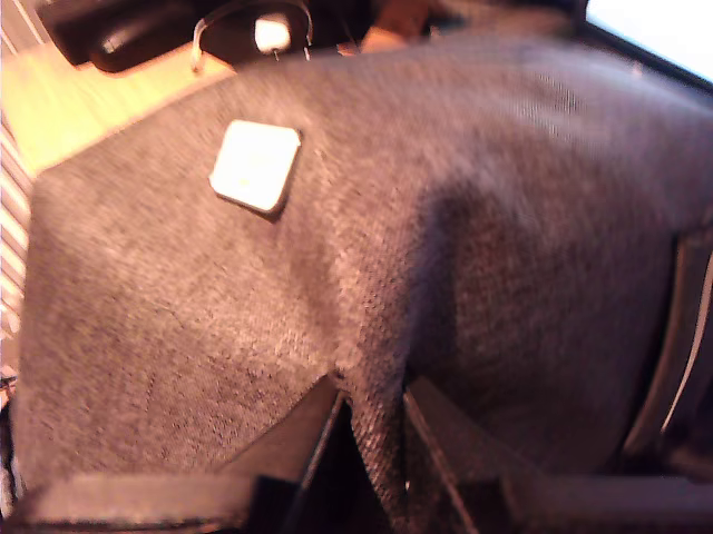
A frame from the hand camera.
Point (289, 31) — depth? Reply in plain English.
The depth is 0.624 meters.

In this picture, how far from the camera is point (497, 458)? Reply in plain English.
The camera is 0.083 meters from point (497, 458).

From this vantage point, how far off is point (277, 502)? Reply in plain English.
It's 0.064 meters away.

Report the point-to-point distance between point (513, 482) and point (277, 502). Reply in plain English.
Best guess: 0.029 meters.

What's the depth to point (301, 403)? Reply in plain English.
I'd say 0.103 meters.

Which object, point (513, 482) or point (412, 394), has more distance to the camera? Reply in plain English.
Point (412, 394) is the farther one.

